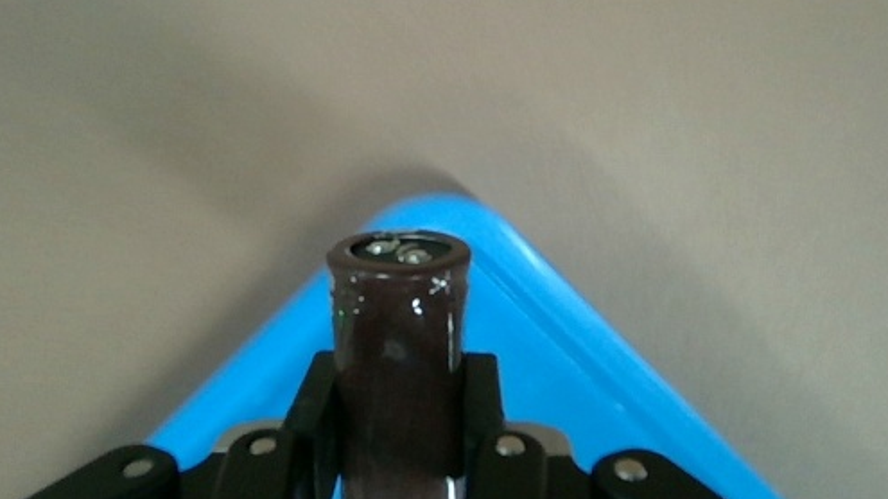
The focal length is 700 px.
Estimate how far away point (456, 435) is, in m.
0.14
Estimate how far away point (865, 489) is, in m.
0.32
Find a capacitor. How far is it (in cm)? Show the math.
Pixel: (399, 410)
Opposite edges: (338, 393), (465, 393)
Size in pixels = 465 - 338 = 127 px
True size ≈ 2.6 cm
Distance from the camera = focal length · true size / size in pixels = 700 · 2.6 / 127 = 14.3 cm
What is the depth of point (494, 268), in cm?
27.5
